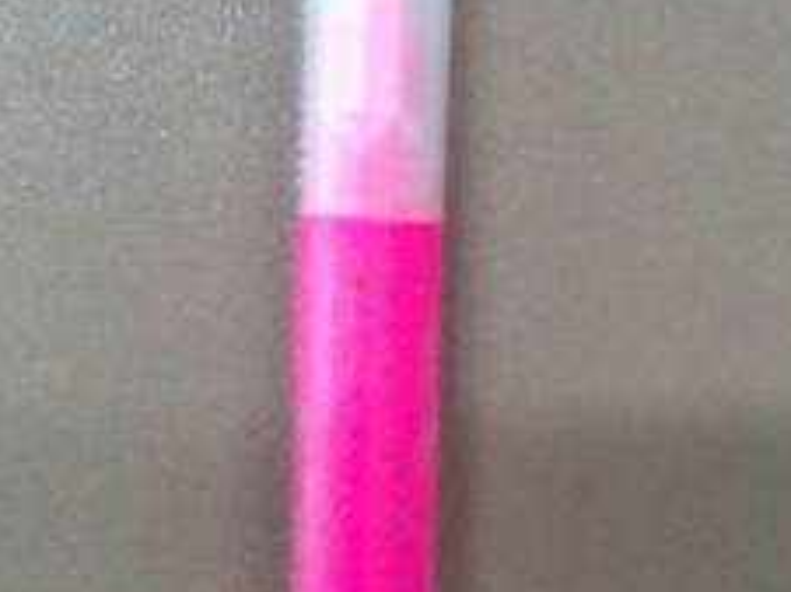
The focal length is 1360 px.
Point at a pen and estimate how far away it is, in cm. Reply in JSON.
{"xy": [369, 513], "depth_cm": 13.9}
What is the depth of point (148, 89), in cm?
14.9
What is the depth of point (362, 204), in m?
0.136
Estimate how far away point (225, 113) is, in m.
0.149
